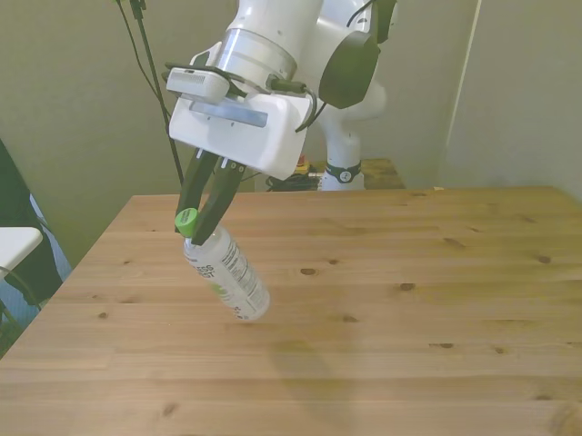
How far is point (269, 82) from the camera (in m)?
0.36
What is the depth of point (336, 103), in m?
0.47
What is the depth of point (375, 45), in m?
0.44
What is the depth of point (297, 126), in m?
0.34
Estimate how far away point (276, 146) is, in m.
0.33
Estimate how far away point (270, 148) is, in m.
0.33
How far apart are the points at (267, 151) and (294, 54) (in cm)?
11.9
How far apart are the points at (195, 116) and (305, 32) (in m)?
0.15
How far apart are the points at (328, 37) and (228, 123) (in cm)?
17.0
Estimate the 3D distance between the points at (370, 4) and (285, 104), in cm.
32.0
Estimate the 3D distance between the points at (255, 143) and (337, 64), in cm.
17.0
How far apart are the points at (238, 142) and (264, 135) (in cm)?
3.4
